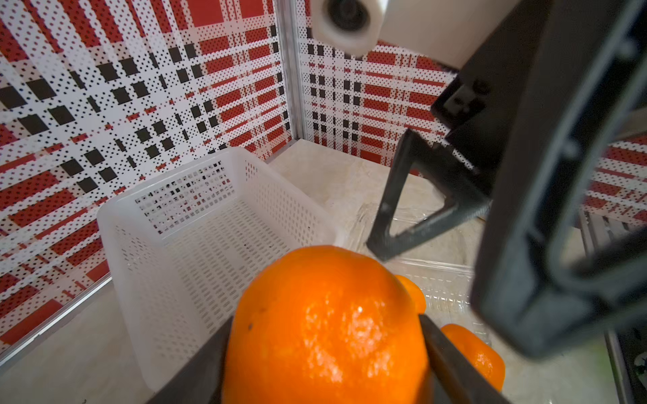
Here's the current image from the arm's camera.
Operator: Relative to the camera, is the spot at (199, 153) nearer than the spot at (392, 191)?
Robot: No.
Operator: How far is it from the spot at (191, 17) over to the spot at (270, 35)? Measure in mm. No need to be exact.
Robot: 199 millimeters.
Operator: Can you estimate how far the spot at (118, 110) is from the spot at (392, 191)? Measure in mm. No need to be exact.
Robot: 468 millimeters.
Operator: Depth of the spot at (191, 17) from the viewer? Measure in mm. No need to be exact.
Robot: 411 millimeters.
